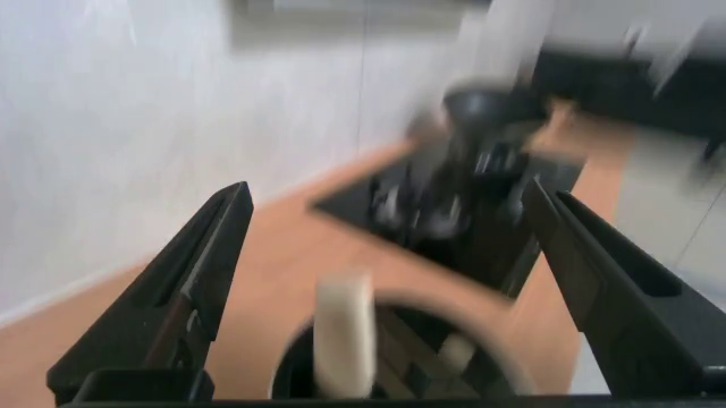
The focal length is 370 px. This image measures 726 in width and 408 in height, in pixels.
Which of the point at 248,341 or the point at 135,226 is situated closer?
the point at 248,341

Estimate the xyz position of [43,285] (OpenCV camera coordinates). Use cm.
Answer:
(-44.1, 10.8, 49.6)

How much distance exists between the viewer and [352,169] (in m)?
0.935

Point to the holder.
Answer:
[437, 347]

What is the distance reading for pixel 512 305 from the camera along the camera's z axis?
578mm

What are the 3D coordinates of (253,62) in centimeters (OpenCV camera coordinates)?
(-19.5, -25.6, 64.8)

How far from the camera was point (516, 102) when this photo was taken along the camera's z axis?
3.256 feet

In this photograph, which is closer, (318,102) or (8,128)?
(8,128)

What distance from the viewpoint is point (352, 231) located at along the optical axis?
71.3 centimetres

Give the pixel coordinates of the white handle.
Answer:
[345, 333]

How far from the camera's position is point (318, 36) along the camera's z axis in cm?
73.4

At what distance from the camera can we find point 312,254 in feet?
2.093

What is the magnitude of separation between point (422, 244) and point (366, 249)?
109mm

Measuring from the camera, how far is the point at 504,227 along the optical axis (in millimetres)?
764

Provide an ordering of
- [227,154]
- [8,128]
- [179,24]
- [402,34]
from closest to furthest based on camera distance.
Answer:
[8,128], [179,24], [227,154], [402,34]

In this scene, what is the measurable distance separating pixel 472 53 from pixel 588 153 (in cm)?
51.1

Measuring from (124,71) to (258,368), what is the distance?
0.423m

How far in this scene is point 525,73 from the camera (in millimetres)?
1709

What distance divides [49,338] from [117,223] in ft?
0.597
